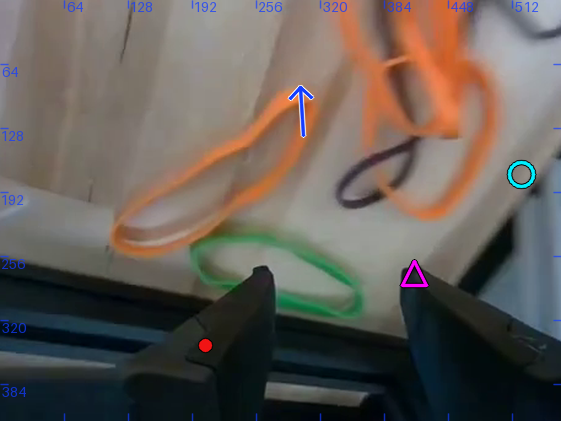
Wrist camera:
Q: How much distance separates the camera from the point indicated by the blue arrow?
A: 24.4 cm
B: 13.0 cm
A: B: 13.0 cm
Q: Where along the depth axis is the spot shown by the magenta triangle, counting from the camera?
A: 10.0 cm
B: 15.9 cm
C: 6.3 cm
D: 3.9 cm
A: A: 10.0 cm
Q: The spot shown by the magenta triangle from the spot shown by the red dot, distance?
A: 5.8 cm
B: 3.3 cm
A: A: 5.8 cm
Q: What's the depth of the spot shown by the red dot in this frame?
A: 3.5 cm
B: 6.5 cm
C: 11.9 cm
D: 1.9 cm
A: B: 6.5 cm
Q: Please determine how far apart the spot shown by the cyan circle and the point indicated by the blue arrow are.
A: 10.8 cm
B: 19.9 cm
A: A: 10.8 cm
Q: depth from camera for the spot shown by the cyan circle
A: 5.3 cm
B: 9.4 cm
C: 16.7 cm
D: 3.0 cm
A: C: 16.7 cm
